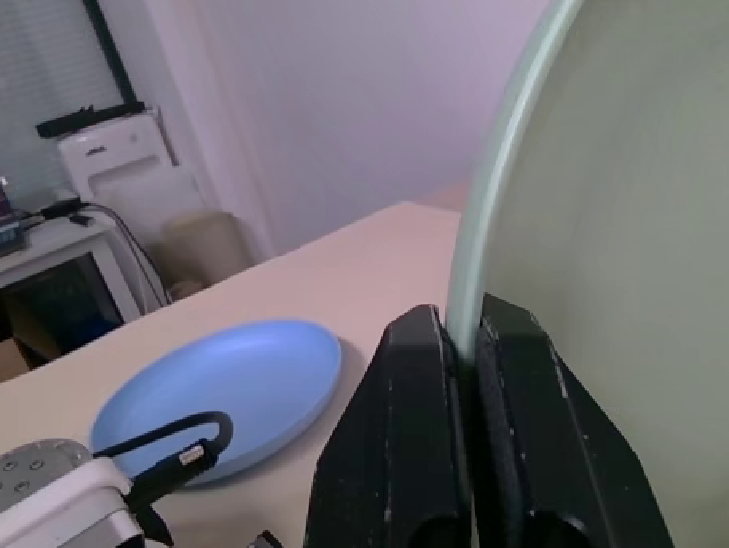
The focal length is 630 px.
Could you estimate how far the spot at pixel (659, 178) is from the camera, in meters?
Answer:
About 0.12m
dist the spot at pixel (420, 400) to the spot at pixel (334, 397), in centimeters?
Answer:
About 39cm
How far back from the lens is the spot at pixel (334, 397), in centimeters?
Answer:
About 45cm
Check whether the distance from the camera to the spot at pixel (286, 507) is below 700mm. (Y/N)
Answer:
Y
